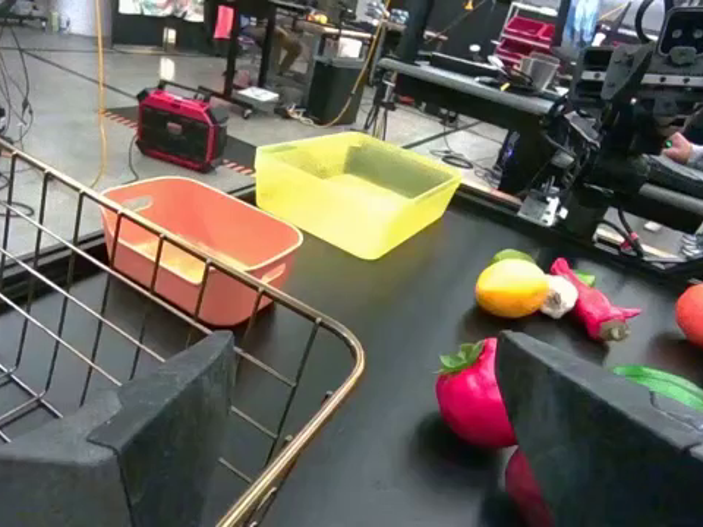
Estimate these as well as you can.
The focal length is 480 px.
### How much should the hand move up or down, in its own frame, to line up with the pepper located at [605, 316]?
5.7 inches down

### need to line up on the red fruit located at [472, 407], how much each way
3.0 inches to the right, then 4.7 inches down

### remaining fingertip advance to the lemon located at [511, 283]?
12.5 inches

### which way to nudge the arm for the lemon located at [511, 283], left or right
right

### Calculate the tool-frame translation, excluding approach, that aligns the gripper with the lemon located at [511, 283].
6.4 inches to the right, then 4.3 inches down

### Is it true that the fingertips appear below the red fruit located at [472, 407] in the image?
no

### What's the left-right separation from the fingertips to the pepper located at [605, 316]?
10.3 inches to the right

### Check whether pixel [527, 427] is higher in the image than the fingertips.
no

